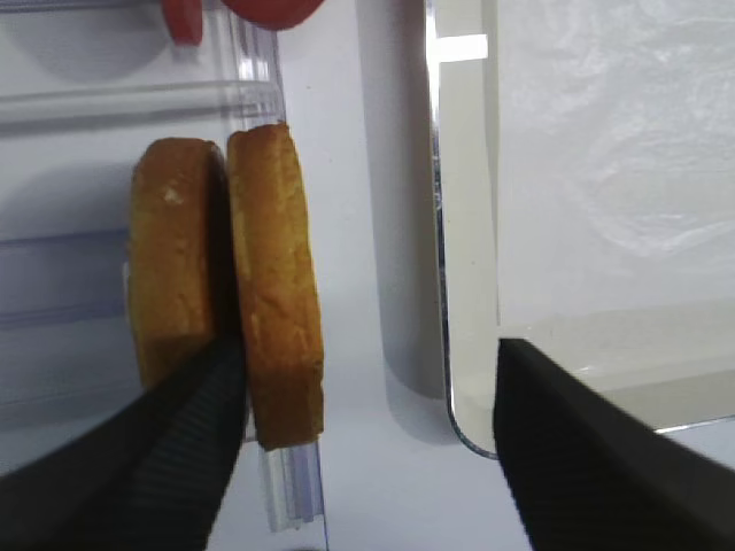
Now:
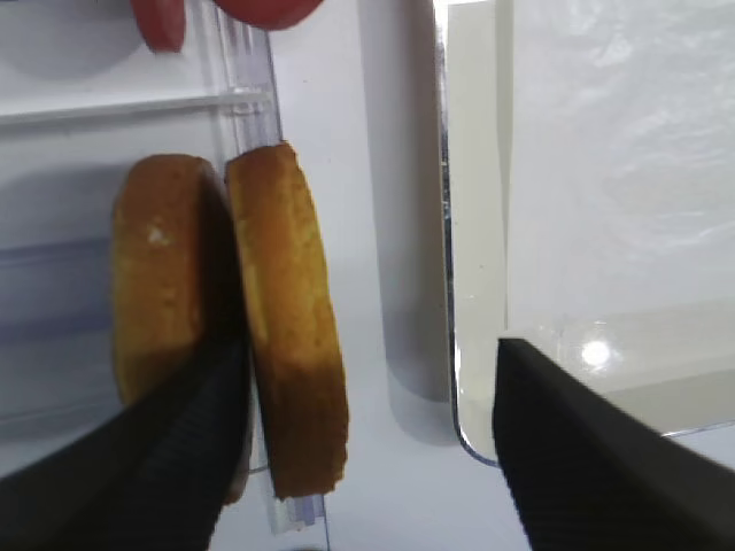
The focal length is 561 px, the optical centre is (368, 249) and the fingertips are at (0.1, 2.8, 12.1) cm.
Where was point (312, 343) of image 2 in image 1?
[290, 280]
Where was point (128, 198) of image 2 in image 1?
[147, 164]
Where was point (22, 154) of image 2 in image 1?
[49, 150]
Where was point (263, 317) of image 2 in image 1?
[247, 256]
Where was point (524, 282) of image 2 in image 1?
[514, 280]
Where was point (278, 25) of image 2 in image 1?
[283, 25]
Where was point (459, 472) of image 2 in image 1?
[457, 471]
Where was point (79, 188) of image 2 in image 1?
[99, 186]
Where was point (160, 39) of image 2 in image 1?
[181, 29]
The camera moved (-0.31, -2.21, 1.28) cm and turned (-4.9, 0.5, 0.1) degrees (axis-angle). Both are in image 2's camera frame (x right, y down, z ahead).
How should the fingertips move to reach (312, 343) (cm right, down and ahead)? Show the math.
In image 1: (290, 280)
Lens distortion: small
Corrected for the turn = (290, 280) rotated by (4.9, -0.5, -0.1) degrees = (285, 232)
Shift in y = 232 - 343 = -111 px
Pixels from centre = 232 - 249 = -17 px
Depth = (focal length × move down - pixels from centre × move ahead) / shift = (561 × (-2.21) - (-17) × 1.28) / (-111) = (-1239.81 - (-21.76)) / (-111) = -1218.05 / (-111) = 11.0 cm
Right of the camera = (x - centre x) × depth / focal length = (312 - 368) × 11.0 / 561 = -1.1 cm
Down from the camera = (y - centre y) × depth / focal length = (343 - 249) × 11.0 / 561 = 1.8 cm
From the fingertips = (right, down, depth) - fingertips = (-1.1, 1.8, 11.0) - (0.1, 2.8, 12.1) = (-1.2, -1.0, -1.1) cm
If I closed now, would that point be between the fingertips? maybe
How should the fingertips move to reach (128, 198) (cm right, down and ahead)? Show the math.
In image 1: (147, 164)
Lens distortion: small
Corrected for the turn = (147, 164) rotated by (4.9, -0.5, -0.1) degrees = (137, 114)
Shift in y = 114 - 198 = -84 px
Pixels from centre = 114 - 249 = -135 px
Depth = (focal length × move down - pixels from centre × move ahead) / shift = (561 × (-2.21) - (-135) × 1.28) / (-84) = (-1239.81 - (-172.8)) / (-84) = -1067.01 / (-84) = 12.7 cm
Right of the camera = (x - centre x) × depth / focal length = (128 - 368) × 12.7 / 561 = -5.4 cm
Down from the camera = (y - centre y) × depth / focal length = (198 - 249) × 12.7 / 561 = -1.2 cm
From the fingertips = (right, down, depth) - fingertips = (-5.4, -1.2, 12.7) - (0.1, 2.8, 12.1) = (-5.5, -4.0, 0.6) cm
If I closed now, would that point be between the fingertips? no
